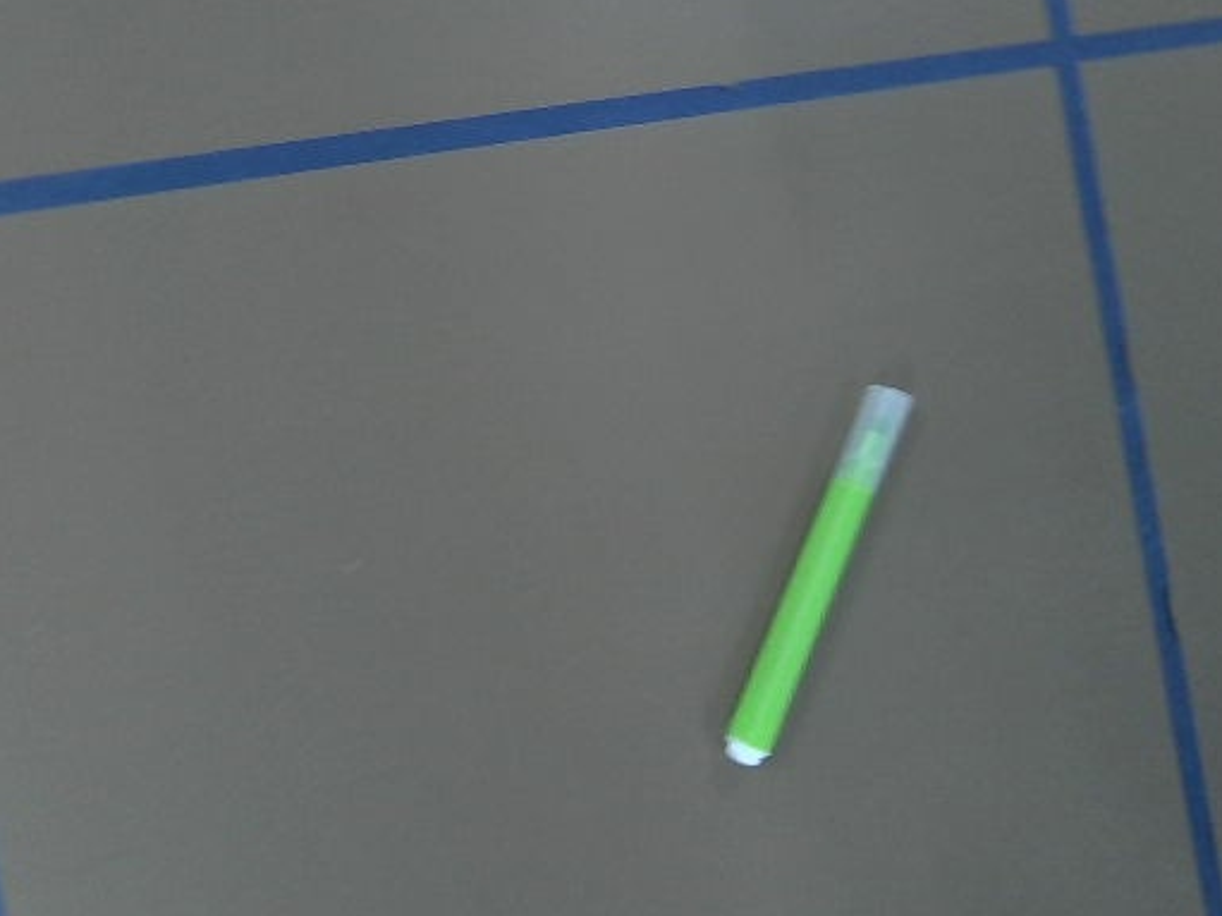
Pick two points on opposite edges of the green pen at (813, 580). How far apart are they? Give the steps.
Physical size ~ 14.2 cm
Edge pixels: (740, 764), (891, 389)
Apparent size = sqrt((891 - 740)**2 + (764 - 389)**2) = 404 px
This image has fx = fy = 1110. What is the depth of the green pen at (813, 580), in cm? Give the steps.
Depth = focal length * physical size / apparent size = 1110 * 14.2 / 404 = 39.0 cm
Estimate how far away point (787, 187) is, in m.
0.397
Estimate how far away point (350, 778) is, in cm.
35.8
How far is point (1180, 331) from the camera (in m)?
0.433
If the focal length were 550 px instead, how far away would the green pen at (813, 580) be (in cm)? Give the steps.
Depth = focal length * physical size / apparent size = 550 * 14.2 / 404 = 19.3 cm
